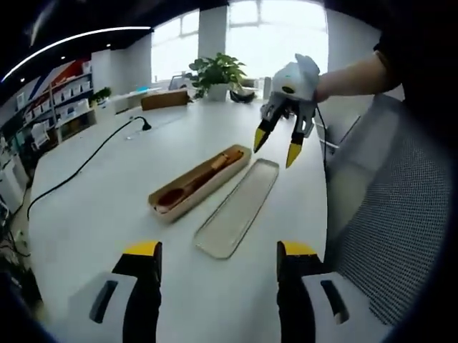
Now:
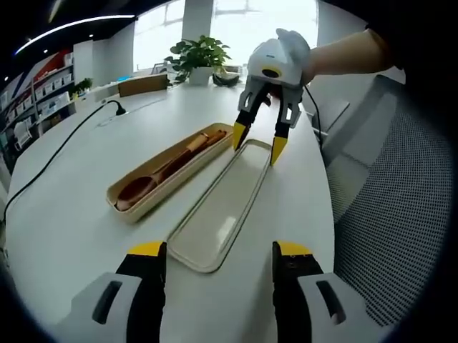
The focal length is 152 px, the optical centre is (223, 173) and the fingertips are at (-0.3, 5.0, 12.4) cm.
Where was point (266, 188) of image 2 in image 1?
[273, 196]
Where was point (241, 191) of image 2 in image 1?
[252, 200]
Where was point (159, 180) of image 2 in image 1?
[190, 191]
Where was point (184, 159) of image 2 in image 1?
[209, 176]
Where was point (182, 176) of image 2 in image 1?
[207, 189]
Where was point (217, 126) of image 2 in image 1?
[236, 148]
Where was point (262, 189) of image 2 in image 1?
[269, 197]
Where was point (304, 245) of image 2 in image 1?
[308, 245]
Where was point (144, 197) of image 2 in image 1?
[179, 204]
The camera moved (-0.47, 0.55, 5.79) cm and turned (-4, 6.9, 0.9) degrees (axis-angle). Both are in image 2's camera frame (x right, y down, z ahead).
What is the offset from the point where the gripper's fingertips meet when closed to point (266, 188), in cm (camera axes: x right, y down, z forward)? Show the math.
In image 1: (273, 196)
Lens distortion: too large to triangulate
Estimated depth: about 19.8 cm
Right of the camera: about 5.8 cm
Down from the camera: about 2.0 cm
From the fingertips = (right, down, depth) - fingertips = (5.8, 2.0, 19.8) - (-0.3, 5.0, 12.4) = (6.1, -3.0, 7.4) cm
Would the fingertips close on that exact spot? no
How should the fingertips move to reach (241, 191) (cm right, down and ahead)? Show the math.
In image 1: (252, 200)
Lens distortion: small
Without the rotation = (252, 200) rotated by (4, -6.9, -0.9) degrees = (233, 189)
Parallax in x = 233 - 241 = -8 px, too small to triangulate
Estimated depth: about 19.0 cm
Right of the camera: about 2.3 cm
Down from the camera: about 2.4 cm
From the fingertips = (right, down, depth) - fingertips = (2.3, 2.4, 19.0) - (-0.3, 5.0, 12.4) = (2.6, -2.6, 6.6) cm
Would the fingertips close on that exact spot? no
